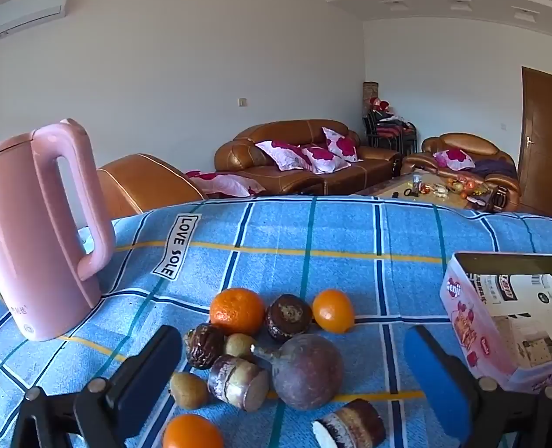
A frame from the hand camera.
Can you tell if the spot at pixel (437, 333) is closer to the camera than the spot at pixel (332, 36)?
yes

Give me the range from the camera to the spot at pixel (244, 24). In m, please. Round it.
2.3

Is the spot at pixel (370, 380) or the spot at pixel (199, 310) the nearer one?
spot at pixel (370, 380)

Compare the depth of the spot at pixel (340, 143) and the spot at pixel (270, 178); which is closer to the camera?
spot at pixel (270, 178)

